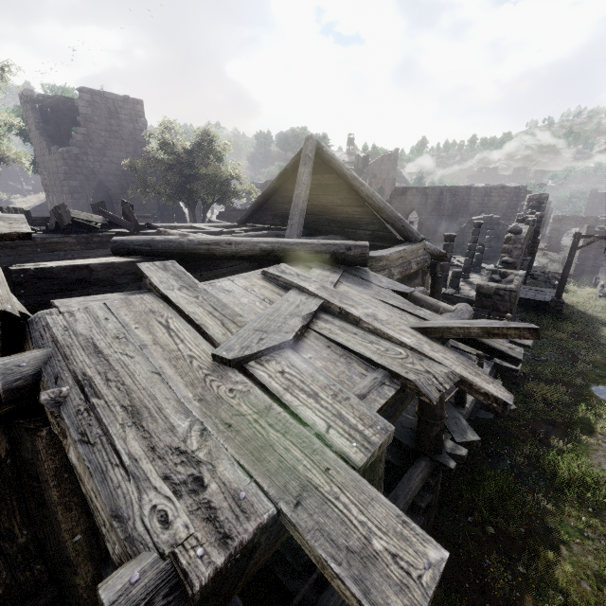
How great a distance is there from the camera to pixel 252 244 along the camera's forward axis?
215 inches

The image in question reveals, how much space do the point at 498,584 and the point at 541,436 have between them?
486cm

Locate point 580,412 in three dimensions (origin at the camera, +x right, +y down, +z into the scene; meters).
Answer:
(8.56, 3.37, 9.33)

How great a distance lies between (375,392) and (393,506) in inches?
36.7

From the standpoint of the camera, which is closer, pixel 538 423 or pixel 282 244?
pixel 282 244

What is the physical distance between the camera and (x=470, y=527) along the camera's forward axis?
247 inches

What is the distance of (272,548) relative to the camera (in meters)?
2.02

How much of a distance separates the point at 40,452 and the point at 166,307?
1.69 m

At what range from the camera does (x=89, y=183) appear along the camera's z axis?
69.9 feet

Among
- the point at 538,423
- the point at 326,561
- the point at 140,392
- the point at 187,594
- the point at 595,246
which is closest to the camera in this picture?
the point at 187,594

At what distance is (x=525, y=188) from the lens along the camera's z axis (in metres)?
33.4

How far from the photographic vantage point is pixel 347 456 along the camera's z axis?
1.94 m

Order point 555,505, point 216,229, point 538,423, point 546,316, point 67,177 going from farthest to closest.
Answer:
point 67,177 > point 546,316 > point 216,229 > point 538,423 > point 555,505

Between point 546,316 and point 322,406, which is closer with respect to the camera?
point 322,406

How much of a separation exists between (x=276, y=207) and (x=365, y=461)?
11.9m

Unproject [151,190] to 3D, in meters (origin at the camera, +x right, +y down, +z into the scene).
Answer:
(-10.08, -7.44, 20.09)

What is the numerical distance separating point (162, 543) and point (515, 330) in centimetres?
347

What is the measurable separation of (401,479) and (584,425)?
787 cm

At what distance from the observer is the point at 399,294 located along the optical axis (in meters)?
4.86

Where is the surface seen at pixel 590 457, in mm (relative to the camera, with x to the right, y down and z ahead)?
(7106, 3828, 7492)

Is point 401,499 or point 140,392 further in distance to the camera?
point 401,499

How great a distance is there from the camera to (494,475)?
745 cm

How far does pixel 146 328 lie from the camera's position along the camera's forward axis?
276 cm
